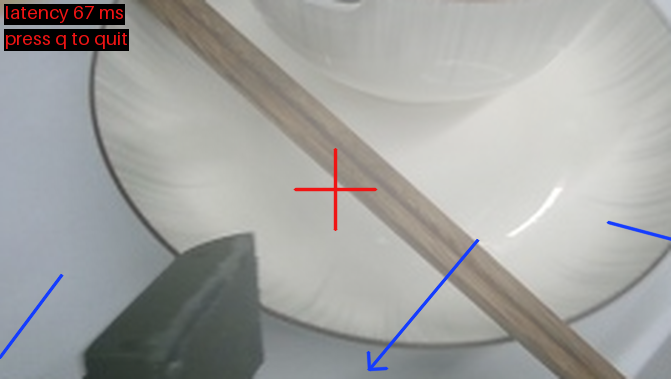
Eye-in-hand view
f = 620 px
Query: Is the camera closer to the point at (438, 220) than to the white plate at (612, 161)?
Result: yes
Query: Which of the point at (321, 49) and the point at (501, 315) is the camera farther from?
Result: Looks like the point at (321, 49).
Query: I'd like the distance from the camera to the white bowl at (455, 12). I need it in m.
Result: It's about 0.139 metres away.
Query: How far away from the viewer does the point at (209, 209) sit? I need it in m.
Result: 0.177 metres from the camera.
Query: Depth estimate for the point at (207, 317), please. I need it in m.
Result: Roughly 0.075 metres.
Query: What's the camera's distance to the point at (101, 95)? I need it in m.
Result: 0.175 metres from the camera.
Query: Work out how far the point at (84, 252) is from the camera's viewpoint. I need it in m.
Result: Close to 0.185 metres.
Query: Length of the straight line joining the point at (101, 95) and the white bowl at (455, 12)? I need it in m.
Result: They're about 0.096 metres apart.
